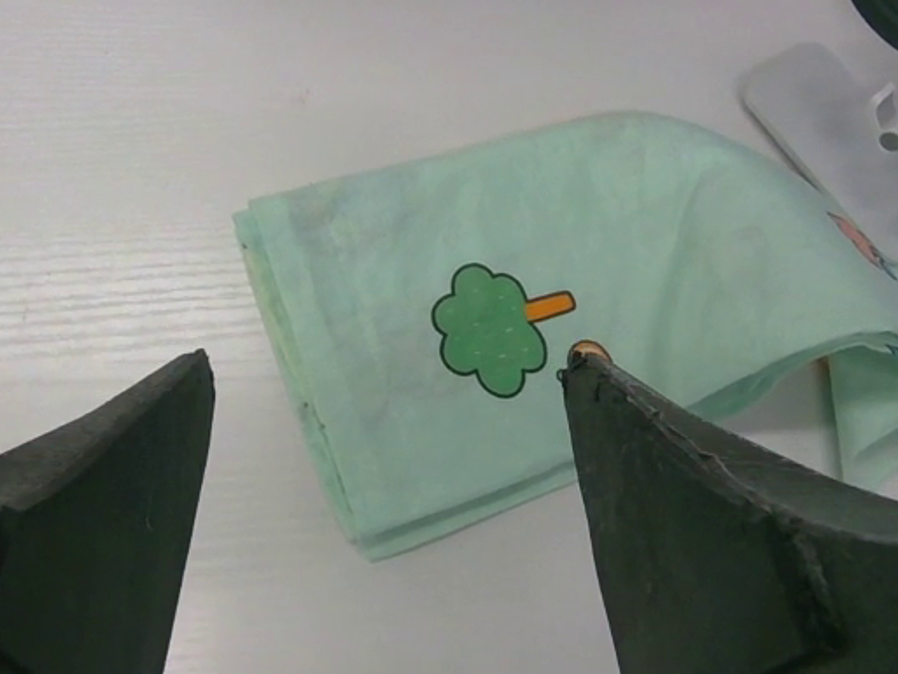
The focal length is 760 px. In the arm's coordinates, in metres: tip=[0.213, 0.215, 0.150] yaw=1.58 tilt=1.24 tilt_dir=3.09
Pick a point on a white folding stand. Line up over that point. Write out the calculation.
White folding stand: pixel (835, 123)
Spot straight below the gripper: (322, 453)
Offset right in the image ≈ 0.241 m
Offset up in the image ≈ 0.161 m
Image right, in the arm's axes = (cos(yaw), sin(yaw)) = (cos(1.58), sin(1.58)) = (-0.009, 1.000)
Image up, in the arm's axes = (-sin(yaw), cos(yaw)) = (-1.000, -0.009)
Move = offset right * image right + offset up * image up = 0.241 * (-0.009, 1.000) + 0.161 * (-1.000, -0.009) = (-0.163, 0.240) m
Target = tip + move = (0.213, 0.215) + (-0.163, 0.240) = (0.050, 0.455) m
Length of the move = sqrt((-0.163)^2 + 0.240^2) = 0.290 m
Lined up to begin with (within 0.02 m)? 0.290 >= 0.02, so no
